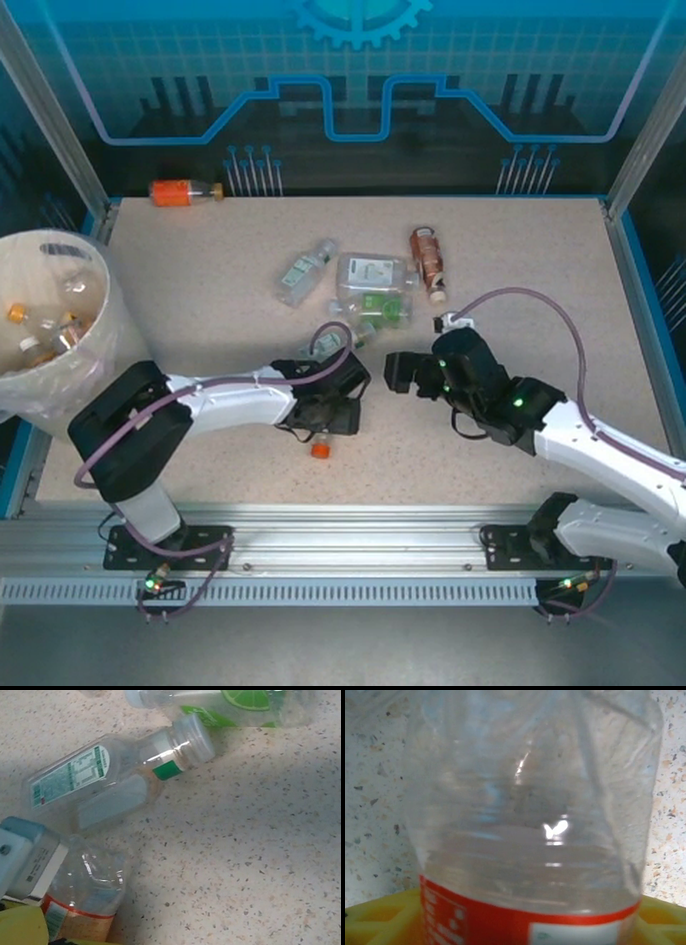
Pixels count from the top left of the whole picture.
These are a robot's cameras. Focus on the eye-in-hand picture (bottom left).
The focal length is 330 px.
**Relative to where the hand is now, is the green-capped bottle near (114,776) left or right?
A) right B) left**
B) left

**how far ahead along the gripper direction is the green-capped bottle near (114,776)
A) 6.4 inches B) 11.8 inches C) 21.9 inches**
A) 6.4 inches

